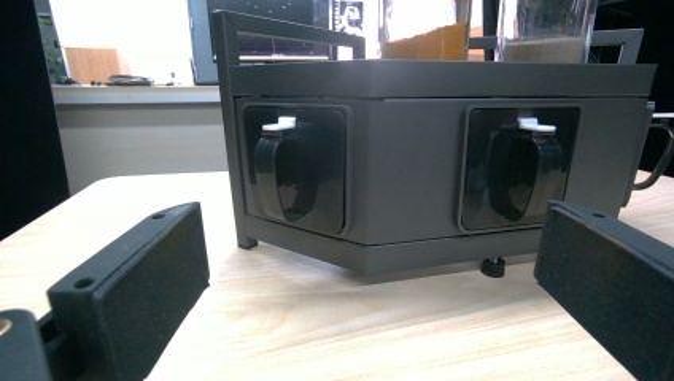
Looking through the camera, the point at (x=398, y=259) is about 230 millimetres away.
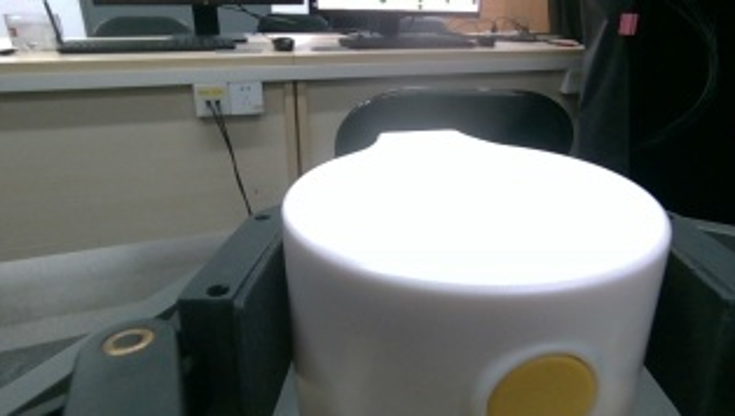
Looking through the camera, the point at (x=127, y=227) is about 1431 millimetres away.
